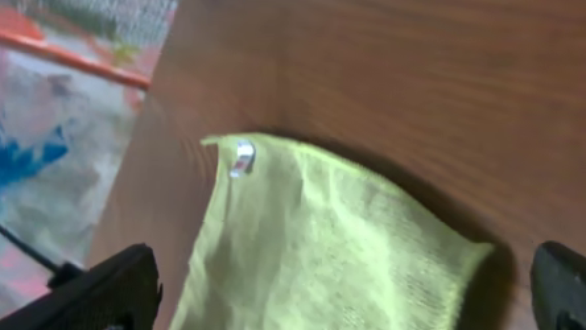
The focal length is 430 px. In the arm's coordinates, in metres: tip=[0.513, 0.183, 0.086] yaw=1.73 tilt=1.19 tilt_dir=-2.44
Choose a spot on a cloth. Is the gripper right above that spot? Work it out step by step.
Cloth: pixel (316, 267)
Going straight down, the gripper lands at: (555, 301)
Error right in the picture ≈ -0.142 m
Error up in the picture ≈ 0.028 m
Picture right, in the arm's axes = (cos(yaw), sin(yaw)) = (cos(1.73), sin(1.73)) = (-0.159, 0.987)
Picture up, in the arm's axes = (-sin(yaw), cos(yaw)) = (-0.987, -0.159)
Move = error right * picture right + error up * picture up = -0.142 * (-0.159, 0.987) + 0.028 * (-0.987, -0.159) = (-0.005, -0.145) m
Goal = tip + move = (0.513, 0.183) + (-0.005, -0.145) = (0.508, 0.038) m
Distance to move = sqrt((-0.005)^2 + (-0.145)^2) = 0.145 m
Lined up (within 0.02 m)? 0.145 >= 0.02, so no
